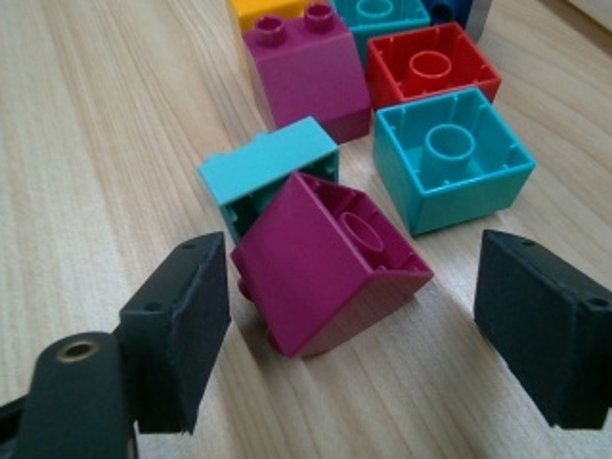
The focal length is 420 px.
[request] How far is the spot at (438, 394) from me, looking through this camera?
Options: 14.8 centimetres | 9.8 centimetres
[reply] 9.8 centimetres
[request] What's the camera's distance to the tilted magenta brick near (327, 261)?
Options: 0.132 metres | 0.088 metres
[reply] 0.088 metres
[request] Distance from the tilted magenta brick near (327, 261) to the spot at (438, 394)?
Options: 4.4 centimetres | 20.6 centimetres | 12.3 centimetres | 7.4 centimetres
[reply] 4.4 centimetres
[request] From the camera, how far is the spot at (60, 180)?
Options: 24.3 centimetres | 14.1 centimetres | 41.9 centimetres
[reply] 14.1 centimetres
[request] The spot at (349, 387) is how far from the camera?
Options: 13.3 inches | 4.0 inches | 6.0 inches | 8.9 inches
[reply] 4.0 inches
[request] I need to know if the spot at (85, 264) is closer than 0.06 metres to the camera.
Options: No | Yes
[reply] No
